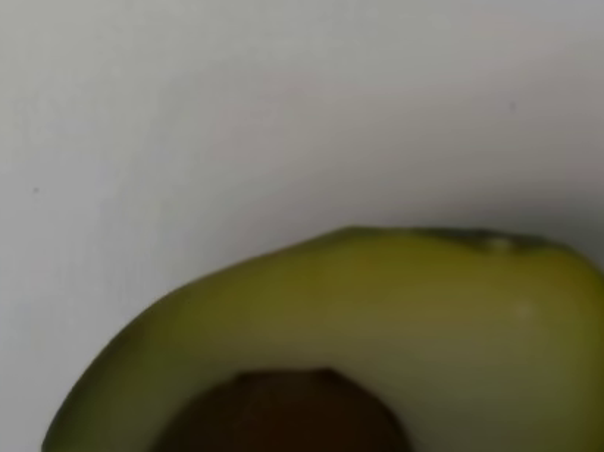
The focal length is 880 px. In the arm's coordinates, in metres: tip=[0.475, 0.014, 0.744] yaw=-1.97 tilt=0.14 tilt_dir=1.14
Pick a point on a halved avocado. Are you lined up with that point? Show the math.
Halved avocado: at (360, 358)
Spot straight below the gripper: (315, 372)
Error right in the picture: about 0.006 m
Error up in the picture: about 0.006 m
Picture right, in the arm's axes = (cos(yaw), sin(yaw)) = (cos(-1.97), sin(-1.97)) = (-0.389, -0.921)
Picture up, in the arm's axes = (-sin(yaw), cos(yaw)) = (0.921, -0.389)
Move = error right * picture right + error up * picture up = 0.006 * (-0.389, -0.921) + 0.006 * (0.921, -0.389) = (0.003, -0.008) m
Target = tip + move = (0.475, 0.014) + (0.003, -0.008) = (0.478, 0.006) m
Length of the move = sqrt(0.003^2 + (-0.008)^2) = 0.009 m
Lined up (within 0.02 m)? 0.009 < 0.02, so yes
